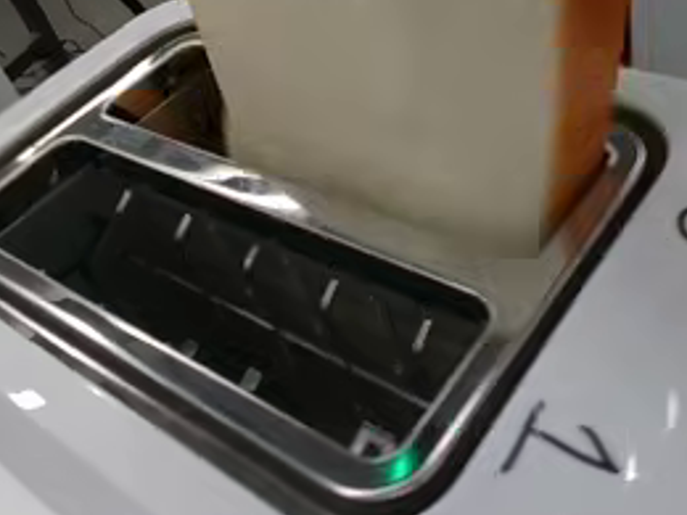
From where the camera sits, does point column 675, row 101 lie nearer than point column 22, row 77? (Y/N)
Y.

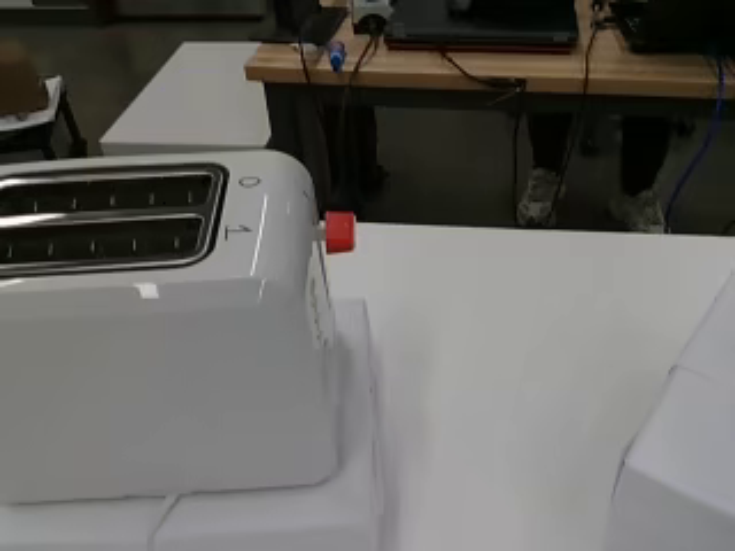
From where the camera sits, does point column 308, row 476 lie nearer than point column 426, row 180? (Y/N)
Y.

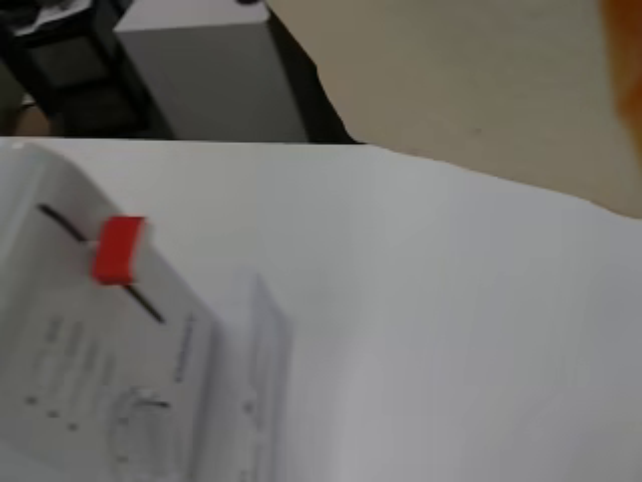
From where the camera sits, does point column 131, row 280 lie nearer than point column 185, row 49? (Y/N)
Y.

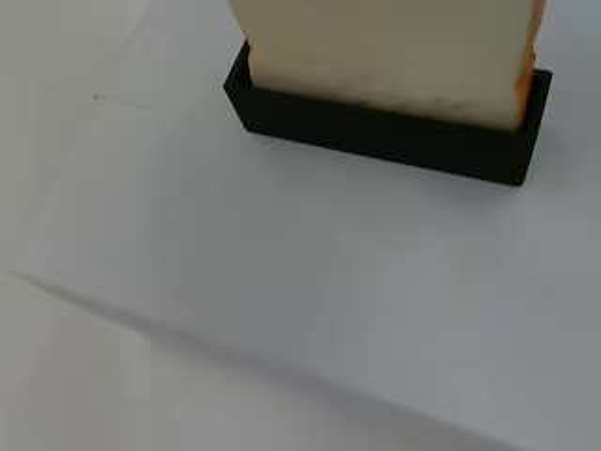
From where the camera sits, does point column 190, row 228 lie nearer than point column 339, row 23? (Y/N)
N.

